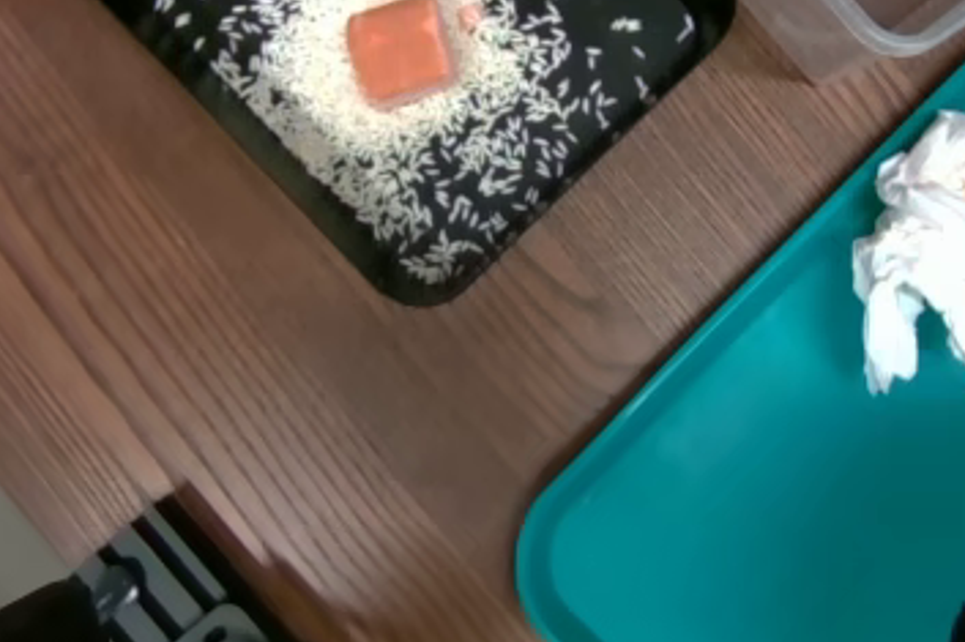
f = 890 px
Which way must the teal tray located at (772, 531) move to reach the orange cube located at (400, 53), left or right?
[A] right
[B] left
B
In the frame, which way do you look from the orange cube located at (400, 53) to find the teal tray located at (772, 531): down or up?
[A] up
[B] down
B
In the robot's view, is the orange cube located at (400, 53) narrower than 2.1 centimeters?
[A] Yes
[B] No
B
